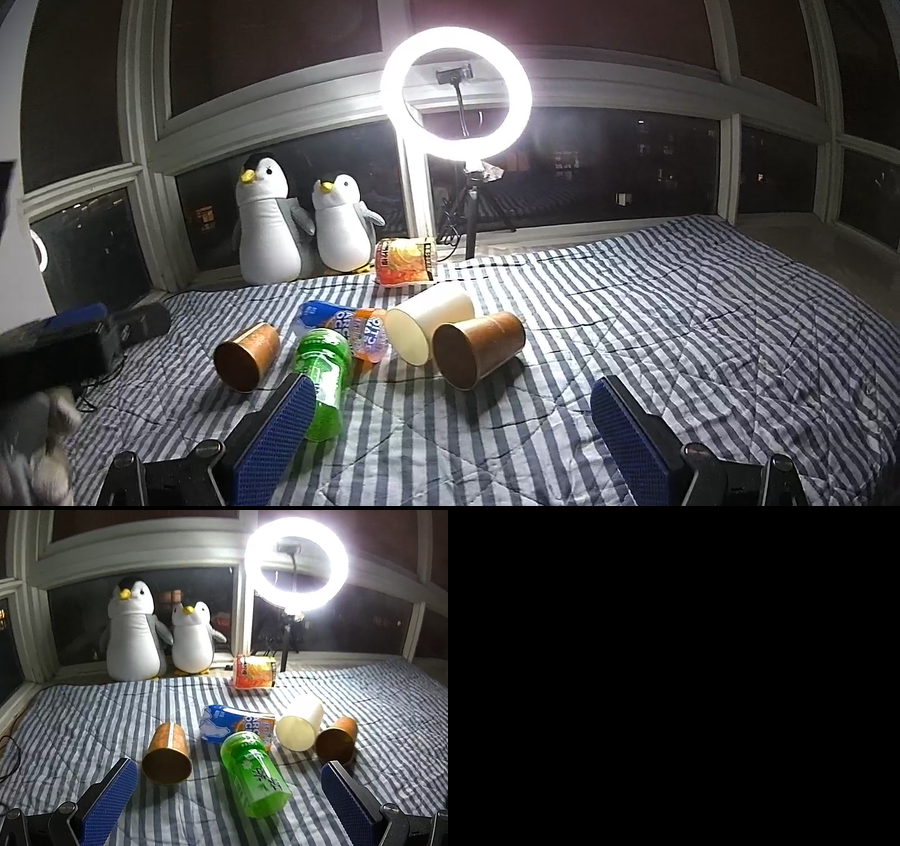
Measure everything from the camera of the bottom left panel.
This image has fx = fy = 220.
the orange snack bag at (254,672) how wide
In centimetres, please. Answer in a sentence.

The breadth of the orange snack bag at (254,672) is about 10.2 centimeters.

Which is farther from the spot the photo was taken from, the cream cup at (299,727) or the green bottle at (254,775)? Answer in a sentence.

In terms of distance to the camera, between the cream cup at (299,727) and the green bottle at (254,775) the larger belongs to the cream cup.

I want to know how far the orange snack bag at (254,672) is from the camera. In centimetres, please. Answer in a sentence.

In camera coordinates, the orange snack bag at (254,672) has a depth of 50.4 centimeters.

What is the distance between the green bottle at (254,775) and the cream cup at (299,727), measured point to point? In centimetres, please. Answer in a sentence.

The actual distance between the green bottle at (254,775) and the cream cup at (299,727) is close to 13.0 centimeters.

